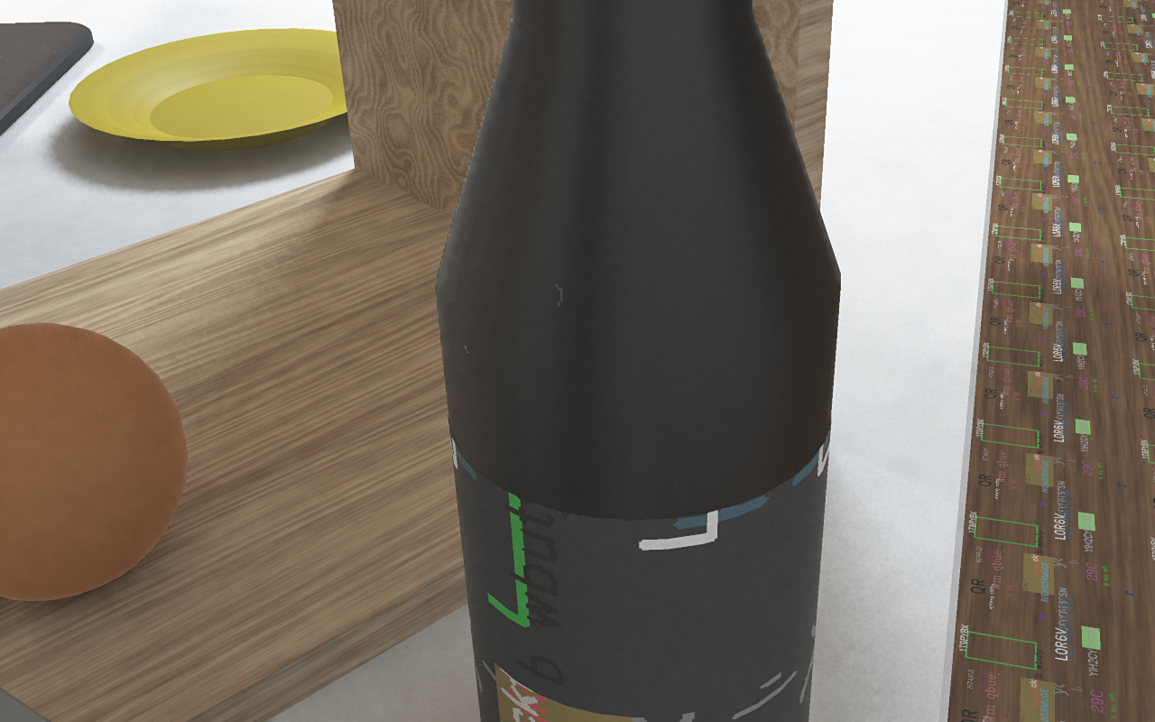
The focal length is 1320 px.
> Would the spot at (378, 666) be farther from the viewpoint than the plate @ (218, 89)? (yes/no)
No
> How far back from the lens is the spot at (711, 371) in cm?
17.2 cm
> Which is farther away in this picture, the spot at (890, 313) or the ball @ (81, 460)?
The spot at (890, 313)
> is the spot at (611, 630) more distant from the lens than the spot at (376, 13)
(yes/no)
No
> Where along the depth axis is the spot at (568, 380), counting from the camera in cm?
17.4 cm
